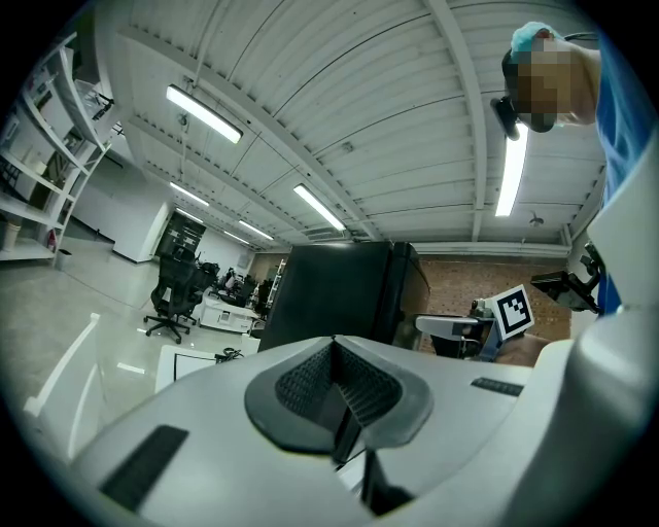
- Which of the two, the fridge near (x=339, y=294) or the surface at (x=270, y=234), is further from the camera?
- The surface at (x=270, y=234)
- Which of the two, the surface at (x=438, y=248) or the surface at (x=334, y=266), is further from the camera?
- The surface at (x=438, y=248)
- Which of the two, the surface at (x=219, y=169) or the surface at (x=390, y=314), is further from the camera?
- The surface at (x=219, y=169)
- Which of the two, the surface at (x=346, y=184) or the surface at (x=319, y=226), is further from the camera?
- The surface at (x=319, y=226)
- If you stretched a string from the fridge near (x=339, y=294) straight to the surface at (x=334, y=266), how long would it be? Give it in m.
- Around 0.07 m
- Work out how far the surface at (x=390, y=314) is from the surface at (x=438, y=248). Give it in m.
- Around 3.03 m
